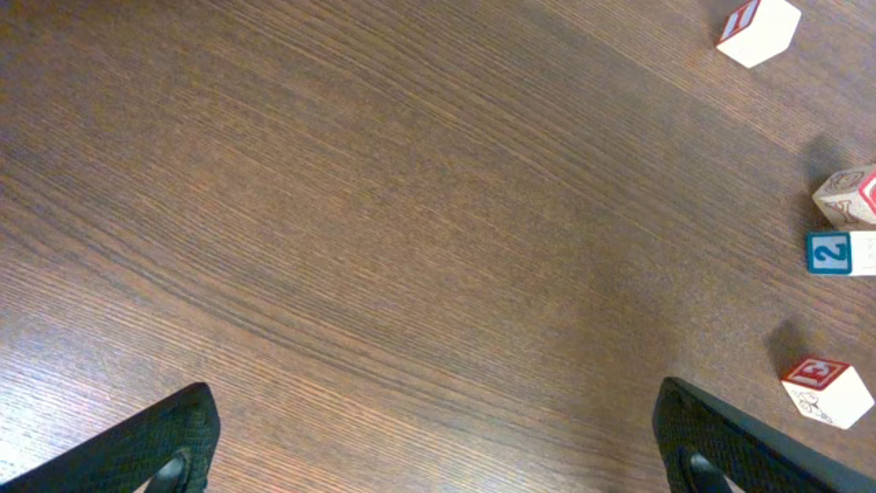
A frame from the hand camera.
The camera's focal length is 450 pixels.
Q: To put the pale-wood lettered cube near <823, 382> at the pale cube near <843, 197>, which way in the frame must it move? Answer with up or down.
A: up
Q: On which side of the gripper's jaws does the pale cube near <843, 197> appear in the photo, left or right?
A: right
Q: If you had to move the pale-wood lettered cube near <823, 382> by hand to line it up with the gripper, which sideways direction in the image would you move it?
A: left
